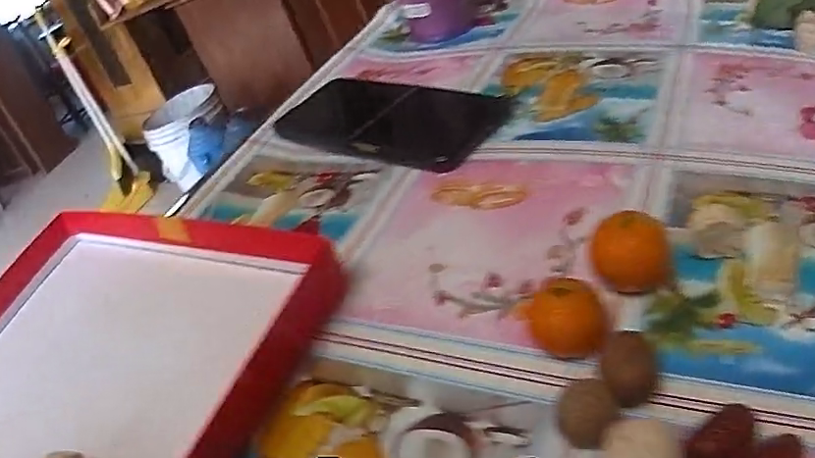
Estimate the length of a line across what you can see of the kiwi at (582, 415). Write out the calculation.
True span ≈ 2.3 cm
Endpoints: (567, 440), (603, 382)
Apparent span = √((603 - 567)² + (440 - 382)²) = 68 px
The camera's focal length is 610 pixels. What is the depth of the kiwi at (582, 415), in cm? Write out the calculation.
Depth = focal length · true span / apparent span = 610 · 2.3 / 68 = 20.6 cm
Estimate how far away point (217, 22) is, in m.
1.488
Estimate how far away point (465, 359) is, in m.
0.247
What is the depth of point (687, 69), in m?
0.353
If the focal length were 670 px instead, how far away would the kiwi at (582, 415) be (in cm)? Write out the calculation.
Depth = focal length · true span / apparent span = 670 · 2.3 / 68 = 22.7 cm
